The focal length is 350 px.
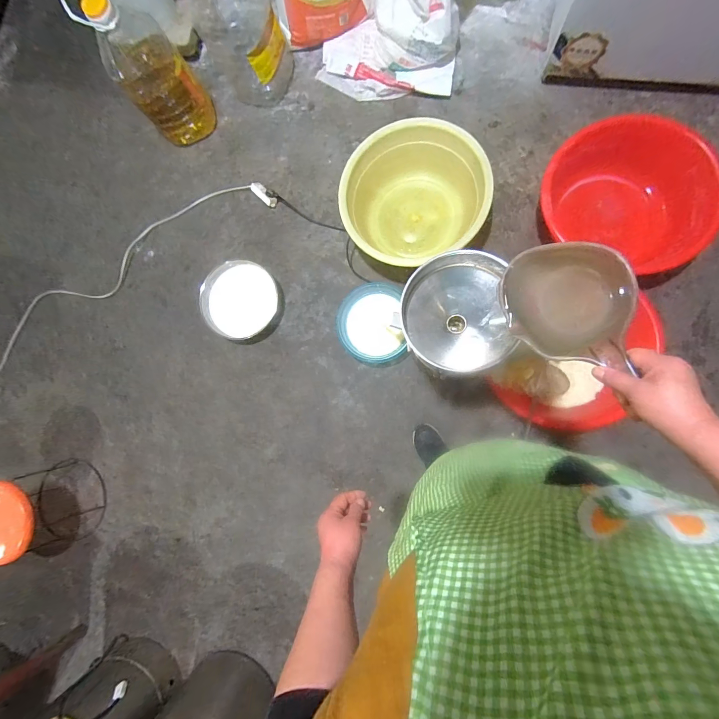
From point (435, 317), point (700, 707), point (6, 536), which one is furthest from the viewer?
point (6, 536)

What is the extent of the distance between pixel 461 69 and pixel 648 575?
5.769 ft

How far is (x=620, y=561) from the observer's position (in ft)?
0.588

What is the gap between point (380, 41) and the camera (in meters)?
1.352

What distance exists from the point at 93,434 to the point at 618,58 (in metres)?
2.412

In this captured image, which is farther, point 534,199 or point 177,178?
point 177,178

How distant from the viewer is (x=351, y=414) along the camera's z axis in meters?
1.340

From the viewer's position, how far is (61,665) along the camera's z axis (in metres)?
1.374

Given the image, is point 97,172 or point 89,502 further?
point 97,172

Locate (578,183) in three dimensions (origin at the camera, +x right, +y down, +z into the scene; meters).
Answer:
(0.765, -0.615, 1.205)

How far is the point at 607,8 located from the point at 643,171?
1.609 feet

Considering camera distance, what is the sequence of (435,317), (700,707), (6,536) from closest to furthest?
1. (700,707)
2. (435,317)
3. (6,536)

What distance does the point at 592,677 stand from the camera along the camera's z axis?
0.140 metres

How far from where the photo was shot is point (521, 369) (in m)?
1.106

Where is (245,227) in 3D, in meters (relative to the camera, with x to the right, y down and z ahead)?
(-0.482, -0.560, 1.462)

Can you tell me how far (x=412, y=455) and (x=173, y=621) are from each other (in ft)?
3.859

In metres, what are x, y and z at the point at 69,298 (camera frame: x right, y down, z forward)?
(-1.298, -0.272, 1.549)

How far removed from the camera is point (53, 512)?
139.7 centimetres

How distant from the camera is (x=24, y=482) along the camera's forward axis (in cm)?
135.9

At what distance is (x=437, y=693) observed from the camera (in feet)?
0.524

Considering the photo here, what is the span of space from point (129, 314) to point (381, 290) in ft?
3.739

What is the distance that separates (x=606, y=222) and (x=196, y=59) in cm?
183.2

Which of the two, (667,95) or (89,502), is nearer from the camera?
(667,95)
